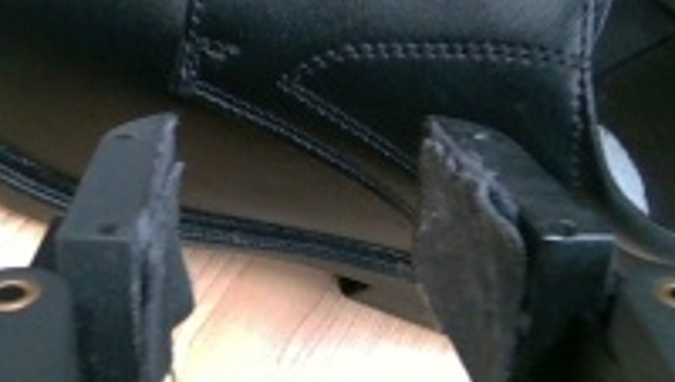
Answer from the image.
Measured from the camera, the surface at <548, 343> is 8.6 cm away.
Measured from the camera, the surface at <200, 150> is 15.8 cm away.
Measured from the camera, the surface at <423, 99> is 14.3 cm away.
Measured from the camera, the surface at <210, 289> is 18.7 cm away.
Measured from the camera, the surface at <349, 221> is 17.5 cm away.
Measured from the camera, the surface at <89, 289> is 7.4 cm away.
